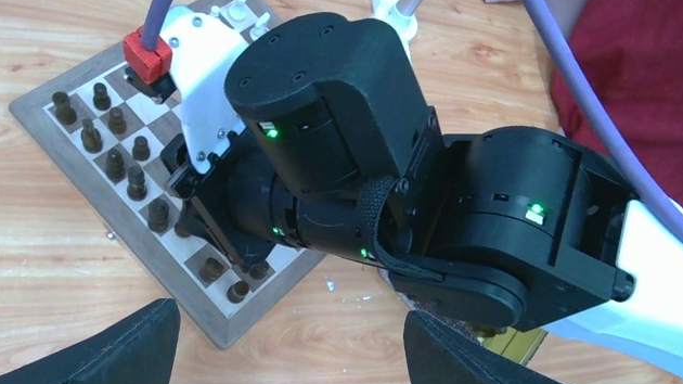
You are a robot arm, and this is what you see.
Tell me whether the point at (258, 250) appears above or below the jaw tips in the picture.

above

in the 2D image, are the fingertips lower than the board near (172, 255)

yes

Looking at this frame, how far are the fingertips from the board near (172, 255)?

approx 11.3 inches

